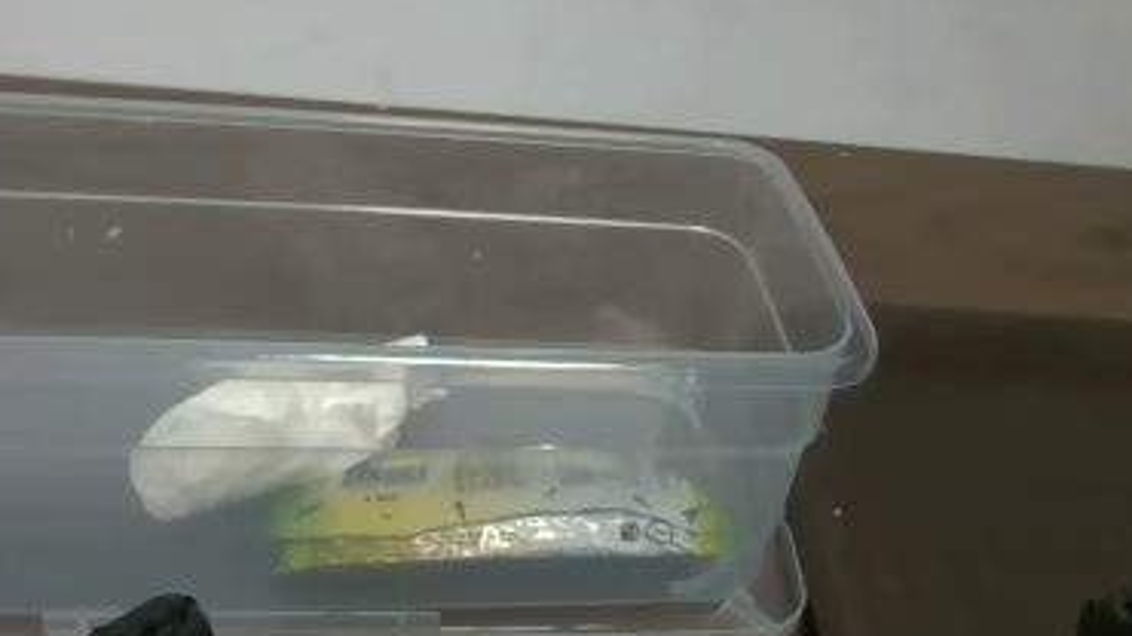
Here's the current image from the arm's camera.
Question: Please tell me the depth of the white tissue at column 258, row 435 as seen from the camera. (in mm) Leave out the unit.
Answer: 245

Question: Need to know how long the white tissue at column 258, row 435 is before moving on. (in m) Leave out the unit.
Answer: 0.074

